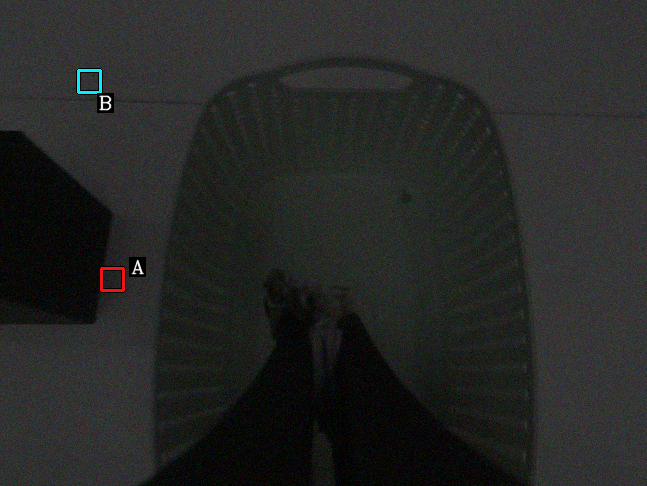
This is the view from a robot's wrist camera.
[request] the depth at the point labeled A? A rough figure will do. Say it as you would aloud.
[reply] Thirty centimetres
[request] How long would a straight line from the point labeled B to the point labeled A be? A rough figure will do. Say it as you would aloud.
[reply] Fourteen centimetres
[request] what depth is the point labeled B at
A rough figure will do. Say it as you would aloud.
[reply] Thirty-four centimetres
